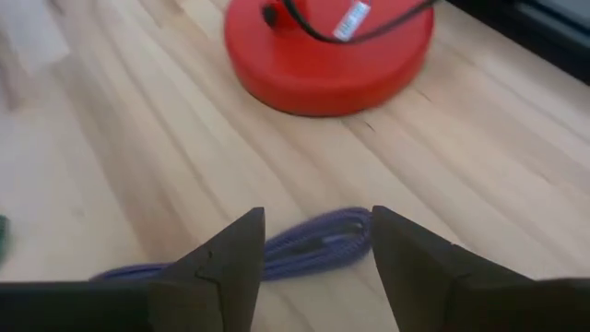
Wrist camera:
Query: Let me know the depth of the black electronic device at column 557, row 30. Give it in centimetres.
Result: About 18.6 cm.
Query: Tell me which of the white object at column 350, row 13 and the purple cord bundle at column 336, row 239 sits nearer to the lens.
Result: The purple cord bundle.
